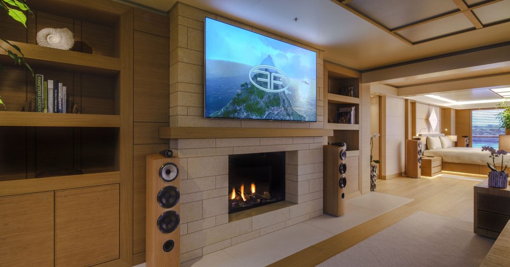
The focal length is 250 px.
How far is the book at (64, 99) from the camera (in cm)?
211.9
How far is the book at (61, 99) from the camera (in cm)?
210.0
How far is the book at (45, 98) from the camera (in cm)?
203.5
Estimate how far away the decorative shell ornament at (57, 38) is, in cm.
207.0
